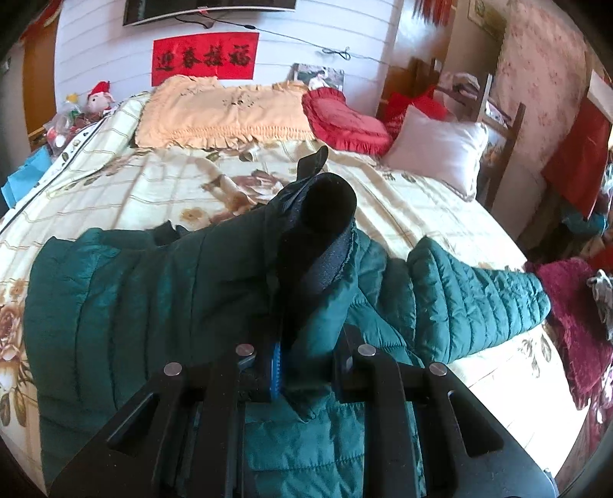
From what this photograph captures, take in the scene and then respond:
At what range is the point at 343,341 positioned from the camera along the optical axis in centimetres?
8.8

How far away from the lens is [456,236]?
0.444 m

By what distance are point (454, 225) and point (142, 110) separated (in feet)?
3.658

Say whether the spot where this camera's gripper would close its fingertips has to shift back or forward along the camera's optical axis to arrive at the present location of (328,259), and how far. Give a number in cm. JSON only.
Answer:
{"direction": "back", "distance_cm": 3.8}

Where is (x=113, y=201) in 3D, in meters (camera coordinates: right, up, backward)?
(-0.389, 0.102, -0.362)

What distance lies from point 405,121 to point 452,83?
335mm

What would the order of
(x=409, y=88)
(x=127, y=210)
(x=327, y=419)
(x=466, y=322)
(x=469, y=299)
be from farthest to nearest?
(x=409, y=88) → (x=127, y=210) → (x=469, y=299) → (x=466, y=322) → (x=327, y=419)

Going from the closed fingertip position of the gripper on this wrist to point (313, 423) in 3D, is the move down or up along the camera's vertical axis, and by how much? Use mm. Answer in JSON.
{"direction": "down", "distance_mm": 110}

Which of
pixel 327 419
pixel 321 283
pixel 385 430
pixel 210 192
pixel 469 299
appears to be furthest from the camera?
pixel 210 192

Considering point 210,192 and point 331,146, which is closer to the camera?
point 210,192

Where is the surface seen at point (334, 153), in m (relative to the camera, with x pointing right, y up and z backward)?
(0.100, 0.311, -0.702)

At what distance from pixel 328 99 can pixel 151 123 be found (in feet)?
2.457

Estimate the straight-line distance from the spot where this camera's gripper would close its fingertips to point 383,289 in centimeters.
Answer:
15.2

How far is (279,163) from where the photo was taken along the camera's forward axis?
0.542m

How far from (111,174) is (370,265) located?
63.8 centimetres

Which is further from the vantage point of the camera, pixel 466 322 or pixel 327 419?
pixel 466 322

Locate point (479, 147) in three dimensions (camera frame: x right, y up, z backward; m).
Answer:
(0.669, 0.393, -0.649)

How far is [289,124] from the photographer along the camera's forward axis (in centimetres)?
75.8

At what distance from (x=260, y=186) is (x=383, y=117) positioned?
99.1 centimetres

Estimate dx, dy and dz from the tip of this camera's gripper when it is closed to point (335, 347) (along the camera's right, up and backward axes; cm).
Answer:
(1.3, -0.3, 4.3)

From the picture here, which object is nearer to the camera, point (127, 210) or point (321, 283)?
point (321, 283)

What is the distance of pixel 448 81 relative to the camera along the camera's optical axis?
0.721 m

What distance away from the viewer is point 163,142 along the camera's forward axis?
2.128ft

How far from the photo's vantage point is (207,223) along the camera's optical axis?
0.353 m

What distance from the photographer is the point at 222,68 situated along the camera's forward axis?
78.5 centimetres

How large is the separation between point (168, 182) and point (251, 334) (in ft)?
1.516

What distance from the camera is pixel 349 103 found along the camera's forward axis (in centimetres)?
101.4
